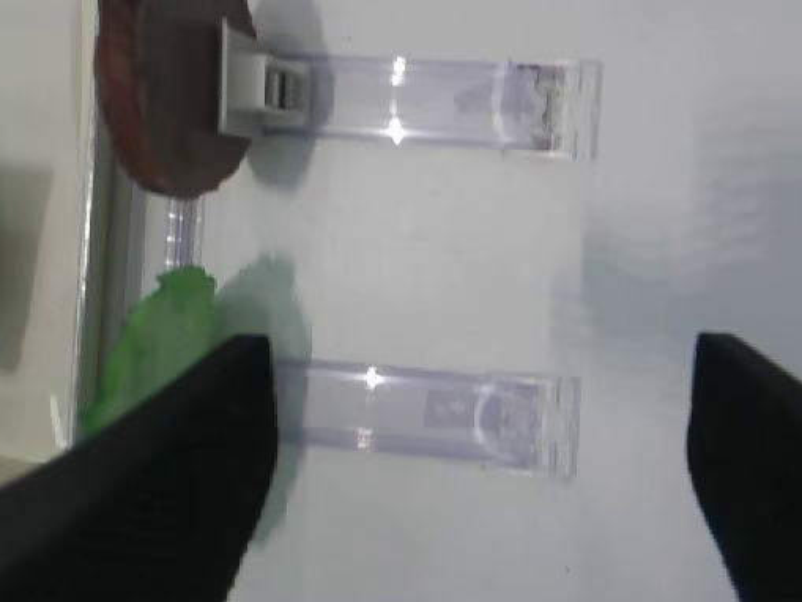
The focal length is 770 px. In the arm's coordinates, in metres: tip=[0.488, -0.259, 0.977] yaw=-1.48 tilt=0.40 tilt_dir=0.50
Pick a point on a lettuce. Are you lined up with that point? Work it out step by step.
Lettuce: at (156, 339)
Where the gripper would land: (555, 284)
Offset right in the picture ≈ -0.128 m
Offset up in the picture ≈ -0.015 m
Picture right, in the arm's axes = (cos(yaw), sin(yaw)) = (cos(-1.48), sin(-1.48)) = (0.091, -0.996)
Picture up, in the arm's axes = (-sin(yaw), cos(yaw)) = (0.996, 0.091)
Move = offset right × picture right + offset up × picture up = -0.128 × (0.091, -0.996) + (-0.015) × (0.996, 0.091) = (-0.027, 0.126) m
Target = tip + move = (0.488, -0.259) + (-0.027, 0.126) = (0.461, -0.133) m
Distance to move = √((-0.027)² + 0.126²) = 0.129 m
Lined up (within 0.02 m)? 0.129 ≥ 0.02, so no
